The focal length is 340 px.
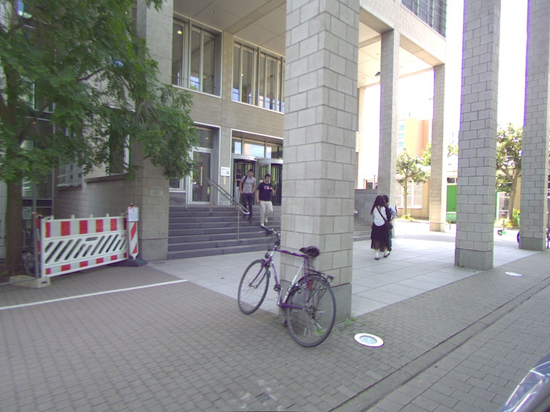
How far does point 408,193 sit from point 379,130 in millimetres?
26726

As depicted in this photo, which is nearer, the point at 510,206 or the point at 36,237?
the point at 36,237

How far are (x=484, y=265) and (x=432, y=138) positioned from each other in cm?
1302

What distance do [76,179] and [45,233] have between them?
909 cm

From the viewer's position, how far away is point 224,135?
51.4 ft

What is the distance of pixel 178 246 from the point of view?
8803 mm

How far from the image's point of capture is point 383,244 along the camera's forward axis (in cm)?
892

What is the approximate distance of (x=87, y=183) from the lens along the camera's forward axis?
11749 millimetres

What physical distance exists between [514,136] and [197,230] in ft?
85.3

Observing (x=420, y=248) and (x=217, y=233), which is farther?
(x=420, y=248)

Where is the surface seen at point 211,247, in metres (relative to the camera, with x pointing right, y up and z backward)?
(-1.76, -1.11, -9.35)

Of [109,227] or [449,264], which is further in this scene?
[449,264]

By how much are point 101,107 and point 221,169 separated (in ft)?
33.8

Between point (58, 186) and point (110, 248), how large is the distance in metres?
8.76

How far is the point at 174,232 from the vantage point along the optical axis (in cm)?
941

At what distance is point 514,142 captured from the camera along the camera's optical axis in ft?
85.7

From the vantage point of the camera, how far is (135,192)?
26.9 ft

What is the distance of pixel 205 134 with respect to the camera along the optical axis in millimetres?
18925

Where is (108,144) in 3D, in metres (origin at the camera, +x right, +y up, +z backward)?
(-2.98, 1.06, -6.00)

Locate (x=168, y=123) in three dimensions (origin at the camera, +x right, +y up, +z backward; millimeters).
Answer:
(-1891, 1422, -6013)

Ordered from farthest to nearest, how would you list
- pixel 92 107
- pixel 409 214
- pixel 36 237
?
pixel 409 214 > pixel 36 237 > pixel 92 107

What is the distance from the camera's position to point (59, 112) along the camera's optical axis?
14.2 feet

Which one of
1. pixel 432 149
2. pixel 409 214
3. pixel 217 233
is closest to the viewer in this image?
pixel 217 233
